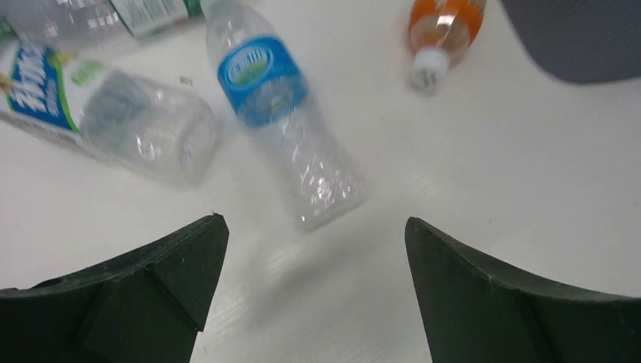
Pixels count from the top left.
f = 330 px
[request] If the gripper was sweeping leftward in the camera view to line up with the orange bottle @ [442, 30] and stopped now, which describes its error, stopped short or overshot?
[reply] overshot
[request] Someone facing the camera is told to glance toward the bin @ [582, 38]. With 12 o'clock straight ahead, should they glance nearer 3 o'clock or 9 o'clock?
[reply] 9 o'clock
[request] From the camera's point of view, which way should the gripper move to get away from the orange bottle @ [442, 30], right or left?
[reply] left
